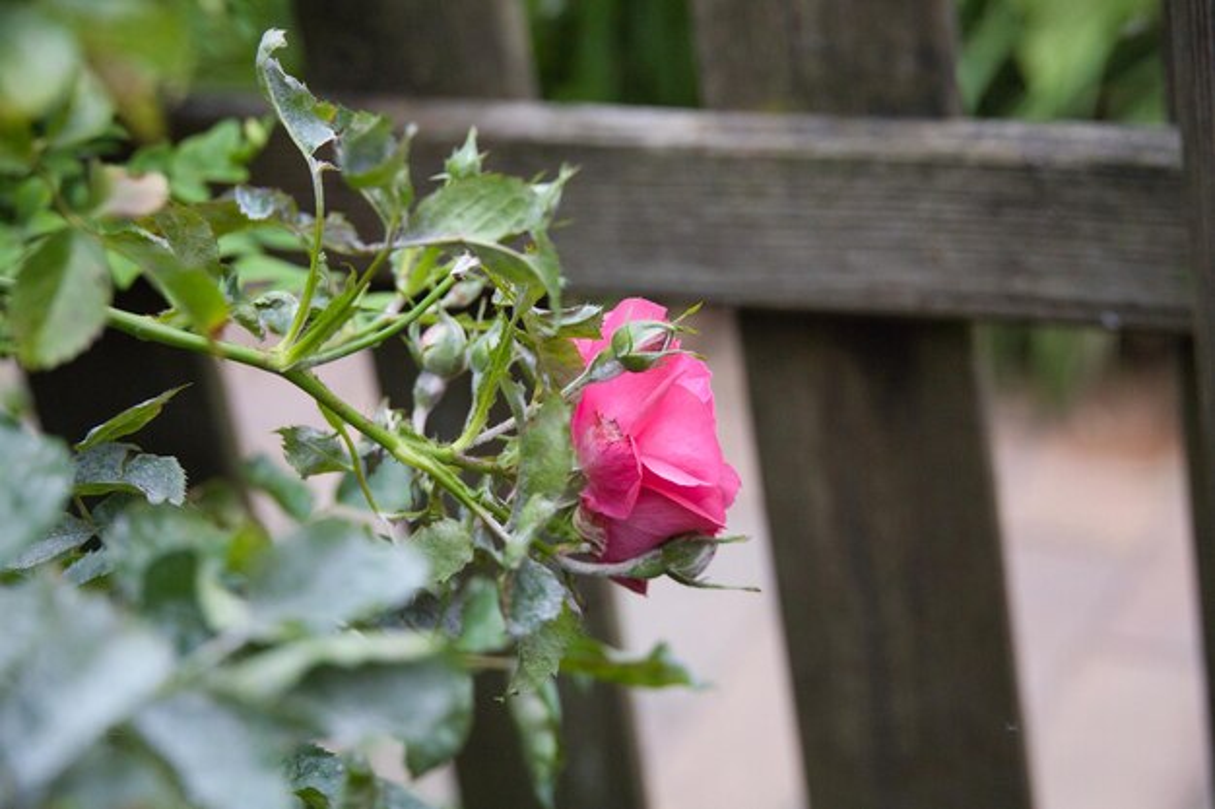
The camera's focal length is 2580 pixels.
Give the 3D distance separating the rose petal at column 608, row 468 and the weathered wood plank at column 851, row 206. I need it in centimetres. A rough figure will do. ~45 centimetres
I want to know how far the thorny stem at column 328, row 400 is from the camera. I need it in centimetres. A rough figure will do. ~55 centimetres
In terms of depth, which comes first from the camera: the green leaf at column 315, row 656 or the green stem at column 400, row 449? the green leaf
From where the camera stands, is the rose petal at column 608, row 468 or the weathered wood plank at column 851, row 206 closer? the rose petal
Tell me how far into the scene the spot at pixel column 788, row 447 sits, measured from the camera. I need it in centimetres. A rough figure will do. ~112 centimetres
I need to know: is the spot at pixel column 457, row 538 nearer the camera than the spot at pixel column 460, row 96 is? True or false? true
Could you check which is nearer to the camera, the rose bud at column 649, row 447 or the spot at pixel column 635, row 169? the rose bud at column 649, row 447
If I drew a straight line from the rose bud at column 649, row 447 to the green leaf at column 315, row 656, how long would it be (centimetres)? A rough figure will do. ~17 centimetres
